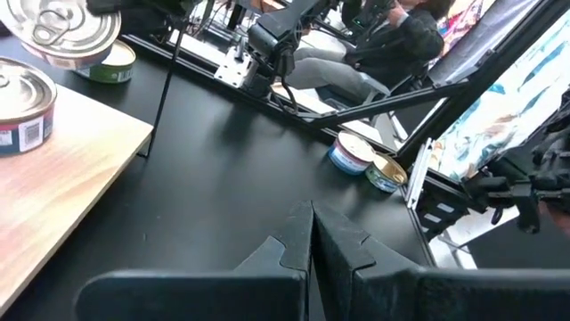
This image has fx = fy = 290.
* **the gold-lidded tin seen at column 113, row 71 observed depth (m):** 0.42
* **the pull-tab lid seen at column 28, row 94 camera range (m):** 0.24
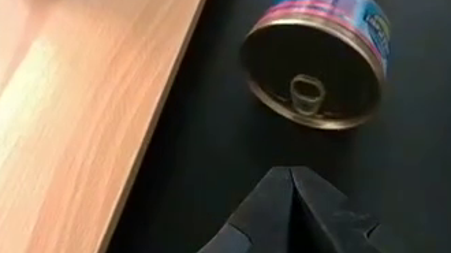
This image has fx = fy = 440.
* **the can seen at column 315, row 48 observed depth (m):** 0.23
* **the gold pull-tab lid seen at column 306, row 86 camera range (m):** 0.26
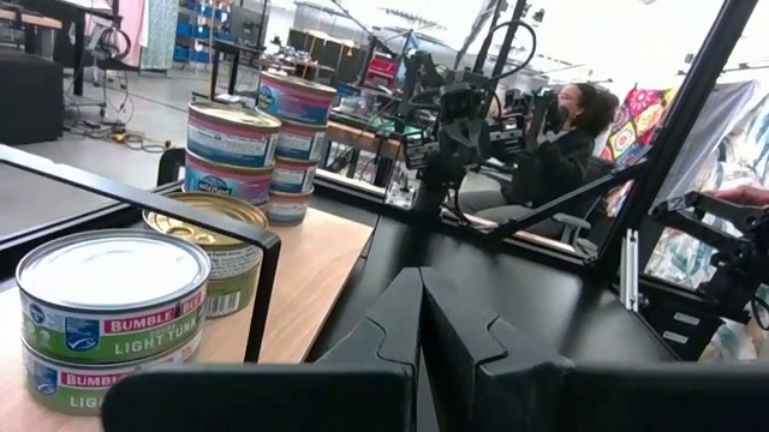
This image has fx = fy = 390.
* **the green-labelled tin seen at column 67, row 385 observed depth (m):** 0.19
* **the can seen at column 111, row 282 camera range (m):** 0.19
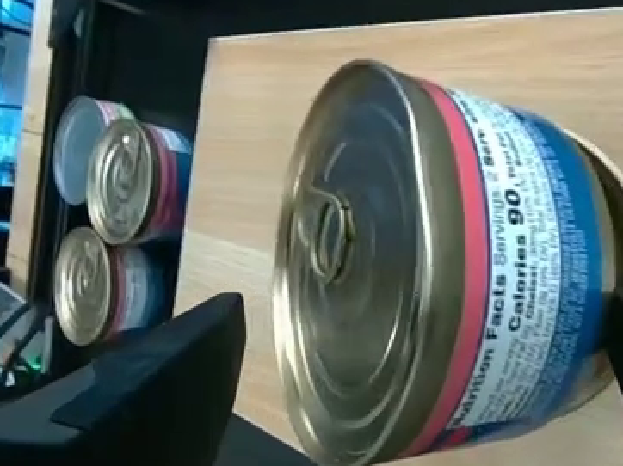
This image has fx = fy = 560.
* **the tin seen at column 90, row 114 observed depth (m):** 0.43
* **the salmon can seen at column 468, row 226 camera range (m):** 0.10
